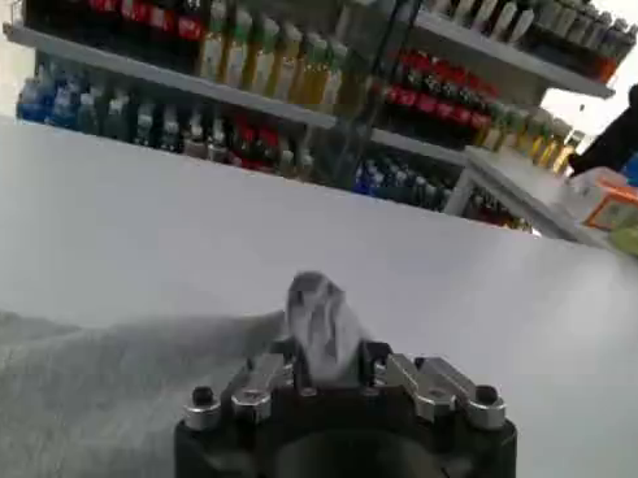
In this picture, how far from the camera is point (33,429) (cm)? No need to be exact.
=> Point (33,429) is at a depth of 19 centimetres.
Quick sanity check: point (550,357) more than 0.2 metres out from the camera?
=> yes
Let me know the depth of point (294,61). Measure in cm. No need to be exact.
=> Point (294,61) lies at roughly 123 centimetres from the camera.
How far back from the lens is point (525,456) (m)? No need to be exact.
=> The estimated depth of point (525,456) from the camera is 0.30 metres.
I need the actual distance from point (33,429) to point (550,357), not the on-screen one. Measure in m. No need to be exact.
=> As the crow flies, point (33,429) to point (550,357) is 0.43 metres.
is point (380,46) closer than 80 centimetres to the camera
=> no
